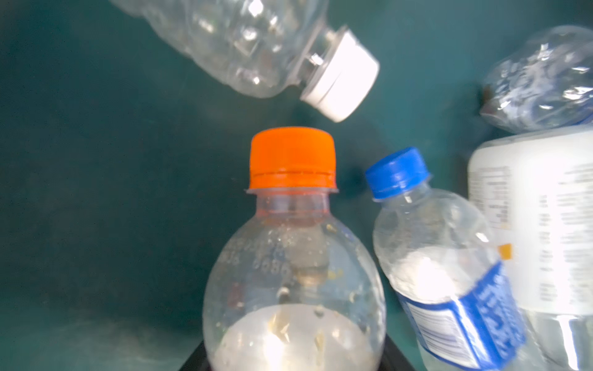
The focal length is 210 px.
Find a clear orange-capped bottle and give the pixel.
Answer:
[293,250]

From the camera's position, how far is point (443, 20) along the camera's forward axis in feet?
0.501

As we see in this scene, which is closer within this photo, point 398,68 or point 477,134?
point 398,68

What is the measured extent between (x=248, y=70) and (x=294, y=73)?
0.69 inches

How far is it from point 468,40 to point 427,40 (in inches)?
1.71

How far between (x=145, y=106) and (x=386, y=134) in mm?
139

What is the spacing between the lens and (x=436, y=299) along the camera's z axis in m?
0.101

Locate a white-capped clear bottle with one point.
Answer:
(244, 45)

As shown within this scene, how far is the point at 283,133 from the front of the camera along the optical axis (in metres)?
0.070

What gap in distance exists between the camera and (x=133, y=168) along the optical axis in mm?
96

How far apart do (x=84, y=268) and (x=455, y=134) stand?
24.0cm

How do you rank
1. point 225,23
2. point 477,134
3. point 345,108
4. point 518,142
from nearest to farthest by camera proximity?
point 225,23 < point 345,108 < point 518,142 < point 477,134

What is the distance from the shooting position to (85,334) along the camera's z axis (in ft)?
0.299

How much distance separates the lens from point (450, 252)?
9.9cm

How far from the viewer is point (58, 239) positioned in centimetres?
8.8

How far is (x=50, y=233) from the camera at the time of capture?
87mm

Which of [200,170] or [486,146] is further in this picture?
[486,146]

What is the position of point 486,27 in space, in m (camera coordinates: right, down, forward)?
(0.157, -0.131, 0.168)

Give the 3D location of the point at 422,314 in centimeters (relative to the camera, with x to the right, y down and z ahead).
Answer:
(6.9, 5.6, 10.9)
